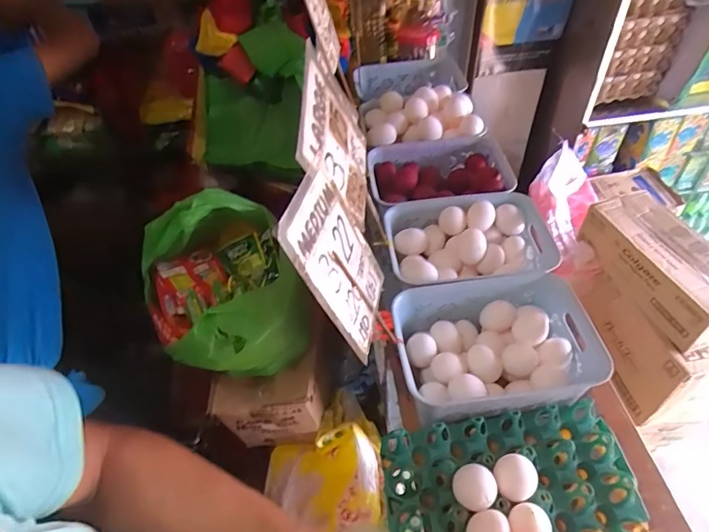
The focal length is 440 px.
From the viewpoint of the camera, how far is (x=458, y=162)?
2.873ft

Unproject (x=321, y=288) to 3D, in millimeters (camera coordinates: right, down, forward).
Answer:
(-31, 21, 415)

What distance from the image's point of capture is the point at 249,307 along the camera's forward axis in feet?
2.382

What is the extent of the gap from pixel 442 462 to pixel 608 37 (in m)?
1.365

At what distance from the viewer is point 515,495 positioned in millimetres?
479

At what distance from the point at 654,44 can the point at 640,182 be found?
0.485m

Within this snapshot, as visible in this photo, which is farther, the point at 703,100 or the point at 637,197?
the point at 703,100

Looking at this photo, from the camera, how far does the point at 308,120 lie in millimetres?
431

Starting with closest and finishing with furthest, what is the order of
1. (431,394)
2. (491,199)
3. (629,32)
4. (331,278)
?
(331,278) → (431,394) → (491,199) → (629,32)

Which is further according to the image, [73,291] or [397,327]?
[73,291]

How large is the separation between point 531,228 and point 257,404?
0.605m

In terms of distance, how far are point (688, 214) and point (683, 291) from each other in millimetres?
1420

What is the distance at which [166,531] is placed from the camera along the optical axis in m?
0.358

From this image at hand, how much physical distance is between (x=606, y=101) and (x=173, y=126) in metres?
1.519

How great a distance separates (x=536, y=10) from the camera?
1506mm

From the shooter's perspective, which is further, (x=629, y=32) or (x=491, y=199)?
(x=629, y=32)

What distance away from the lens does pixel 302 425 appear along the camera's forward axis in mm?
939

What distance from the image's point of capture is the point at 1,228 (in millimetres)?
859

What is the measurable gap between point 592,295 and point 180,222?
1.185 metres

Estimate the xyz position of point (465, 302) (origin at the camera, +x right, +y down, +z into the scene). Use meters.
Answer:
(0.160, 0.053, 0.639)

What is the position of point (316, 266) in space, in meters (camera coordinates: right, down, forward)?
(-0.035, 0.001, 0.413)

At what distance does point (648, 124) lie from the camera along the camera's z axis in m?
1.645

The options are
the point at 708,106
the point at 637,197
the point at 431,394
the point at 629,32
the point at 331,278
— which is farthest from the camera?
the point at 708,106
